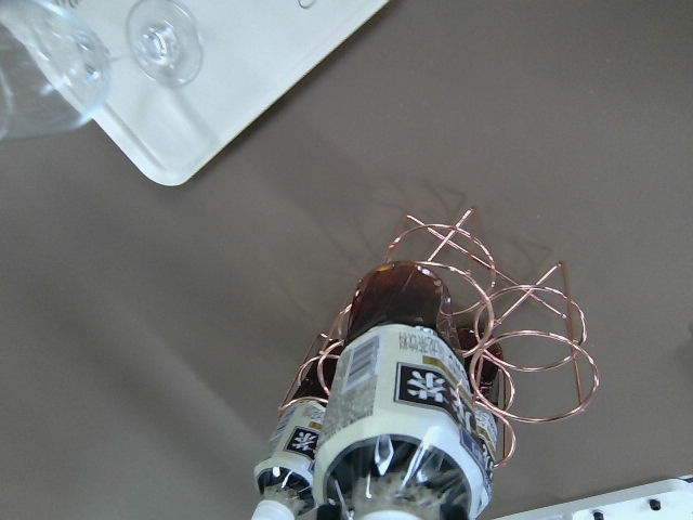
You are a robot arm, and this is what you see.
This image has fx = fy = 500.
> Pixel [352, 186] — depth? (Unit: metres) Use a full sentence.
The depth of pixel [352, 186] is 0.443 meters.
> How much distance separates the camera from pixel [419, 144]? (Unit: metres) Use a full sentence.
From the lens, pixel [419, 144] is about 0.411 meters away.
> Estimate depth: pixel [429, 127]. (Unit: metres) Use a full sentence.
Pixel [429, 127] is at a depth of 0.402 meters.
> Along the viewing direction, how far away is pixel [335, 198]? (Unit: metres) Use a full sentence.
The image puts pixel [335, 198] at a depth of 0.452 meters.
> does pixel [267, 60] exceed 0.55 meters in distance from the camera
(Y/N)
N.
